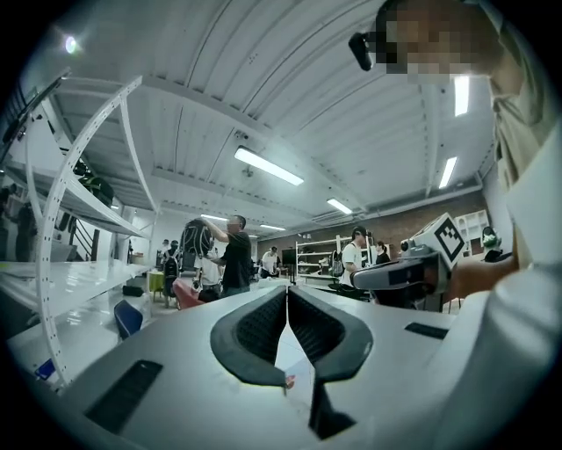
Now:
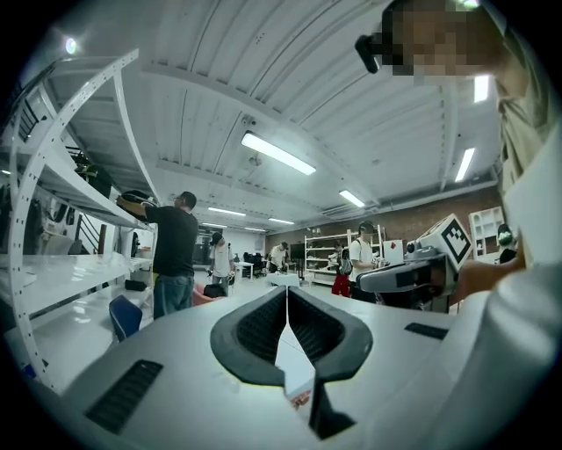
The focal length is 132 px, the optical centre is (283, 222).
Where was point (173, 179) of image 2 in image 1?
[167, 187]
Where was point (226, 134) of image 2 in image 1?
[220, 147]
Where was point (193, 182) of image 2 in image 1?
[187, 190]
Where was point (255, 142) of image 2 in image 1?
[246, 156]
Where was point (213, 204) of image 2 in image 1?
[206, 211]
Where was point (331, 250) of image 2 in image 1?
[321, 255]
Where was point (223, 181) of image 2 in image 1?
[216, 189]
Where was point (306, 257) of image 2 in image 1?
[298, 263]
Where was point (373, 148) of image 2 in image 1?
[358, 160]
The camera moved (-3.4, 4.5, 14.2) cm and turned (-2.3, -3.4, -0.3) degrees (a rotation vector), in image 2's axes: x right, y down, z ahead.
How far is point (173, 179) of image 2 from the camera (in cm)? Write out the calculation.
Same point in image 1: (167, 187)
Lens distortion: too large to triangulate
Estimated depth ≈ 285.9 cm
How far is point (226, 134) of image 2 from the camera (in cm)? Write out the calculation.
Same point in image 1: (220, 147)
Lens distortion: too large to triangulate
Estimated depth ≈ 173.7 cm
